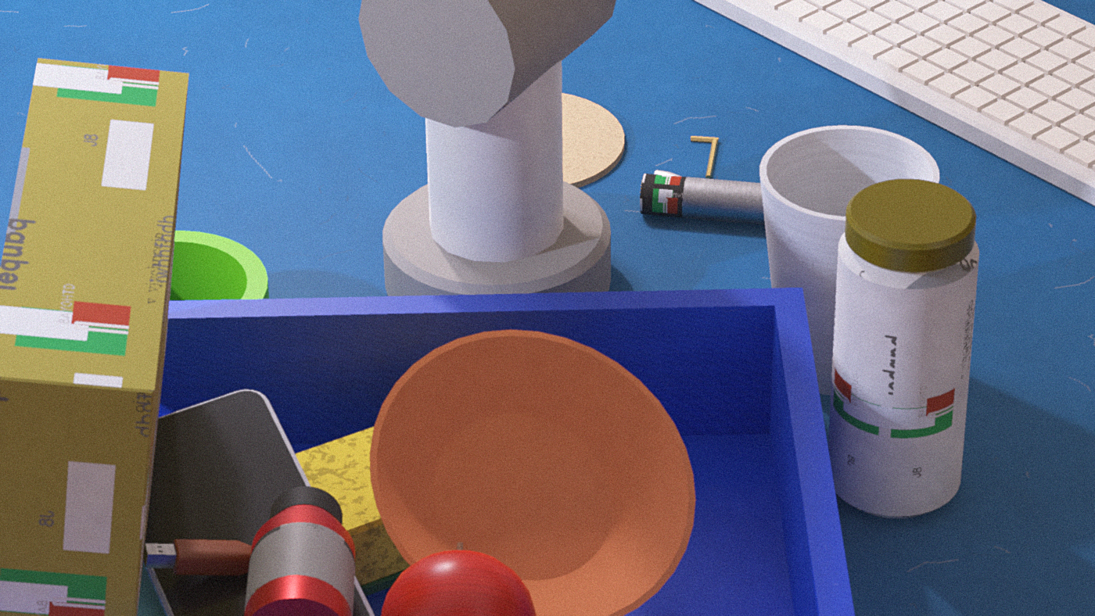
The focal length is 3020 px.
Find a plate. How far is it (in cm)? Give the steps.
Position in the image: (536, 470)
Opposite edges: (381, 409), (690, 532)
Apparent size = sqrt((690 - 381)^2 + (532 - 409)^2) = 333 px
True size ≈ 14.0 cm
Distance from the camera = focal length * true size / apparent size = 3020 * 14.0 / 333 = 127.0 cm
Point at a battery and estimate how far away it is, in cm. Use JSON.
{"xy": [701, 198], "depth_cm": 153.5}
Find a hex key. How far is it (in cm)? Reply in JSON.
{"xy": [712, 153], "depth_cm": 159.6}
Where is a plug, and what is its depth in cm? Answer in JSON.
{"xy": [199, 556], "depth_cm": 123.2}
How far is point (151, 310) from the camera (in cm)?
112.6
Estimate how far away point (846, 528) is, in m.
1.340
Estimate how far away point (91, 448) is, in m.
1.106
